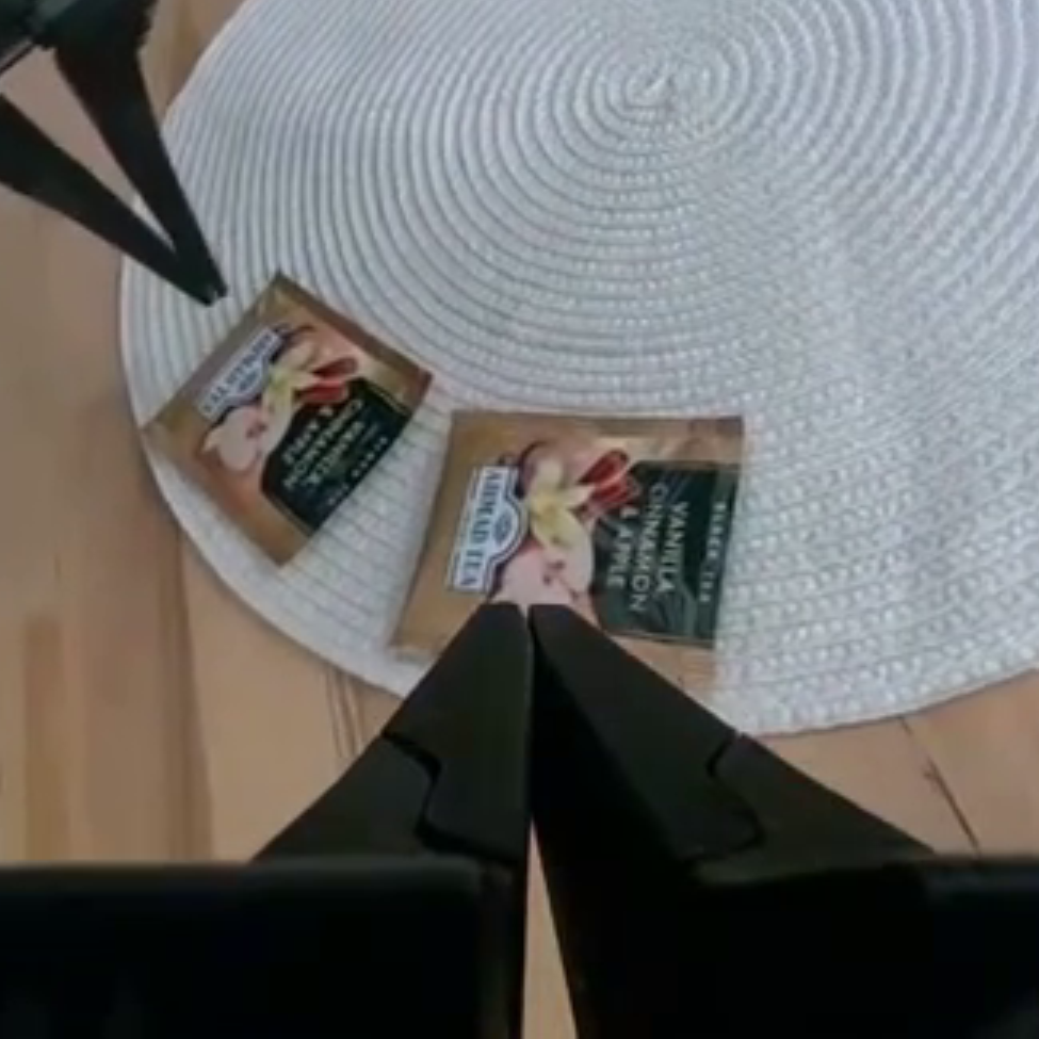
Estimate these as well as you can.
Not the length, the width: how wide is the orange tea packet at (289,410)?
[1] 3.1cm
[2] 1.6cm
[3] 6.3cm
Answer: 3
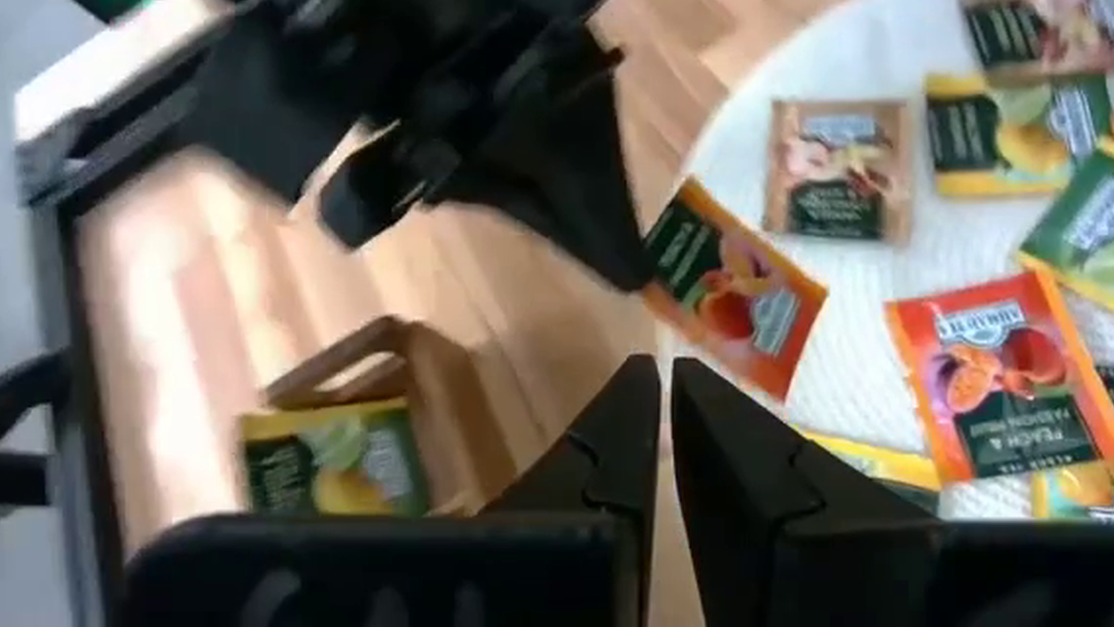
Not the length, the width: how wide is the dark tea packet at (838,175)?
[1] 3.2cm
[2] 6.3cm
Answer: 2
